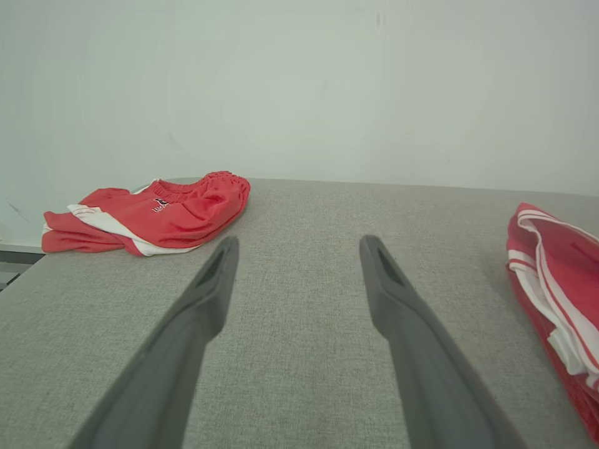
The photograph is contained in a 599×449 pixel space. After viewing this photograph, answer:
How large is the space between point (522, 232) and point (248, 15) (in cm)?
55.9

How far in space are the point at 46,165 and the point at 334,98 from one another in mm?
683

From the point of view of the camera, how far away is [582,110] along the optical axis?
0.58 metres

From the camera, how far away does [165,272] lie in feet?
0.94

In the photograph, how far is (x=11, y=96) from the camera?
63.1 centimetres

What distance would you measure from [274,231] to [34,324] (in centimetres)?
23.4

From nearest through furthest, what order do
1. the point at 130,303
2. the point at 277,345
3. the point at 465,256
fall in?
the point at 277,345
the point at 130,303
the point at 465,256

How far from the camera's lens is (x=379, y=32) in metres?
0.55

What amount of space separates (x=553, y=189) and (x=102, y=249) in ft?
2.77

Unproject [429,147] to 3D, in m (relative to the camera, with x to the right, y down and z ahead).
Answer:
(0.270, -0.159, 0.628)

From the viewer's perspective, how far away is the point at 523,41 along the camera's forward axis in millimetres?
536

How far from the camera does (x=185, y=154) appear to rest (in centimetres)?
66.4

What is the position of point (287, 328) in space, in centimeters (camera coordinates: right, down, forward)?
(-0.9, 8.1, 23.1)

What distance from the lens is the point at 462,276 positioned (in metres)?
0.28

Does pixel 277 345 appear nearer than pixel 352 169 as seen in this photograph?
Yes

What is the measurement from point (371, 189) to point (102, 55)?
587 millimetres

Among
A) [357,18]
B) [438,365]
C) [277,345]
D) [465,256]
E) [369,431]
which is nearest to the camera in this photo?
[438,365]

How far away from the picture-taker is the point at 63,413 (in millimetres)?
178

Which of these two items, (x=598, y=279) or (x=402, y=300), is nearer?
(x=402, y=300)

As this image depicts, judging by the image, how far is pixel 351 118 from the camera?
24.07 inches

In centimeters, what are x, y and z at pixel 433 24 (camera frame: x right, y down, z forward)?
(23.7, -35.3, 53.4)

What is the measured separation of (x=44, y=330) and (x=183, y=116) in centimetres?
50.5

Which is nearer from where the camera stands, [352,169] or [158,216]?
[158,216]
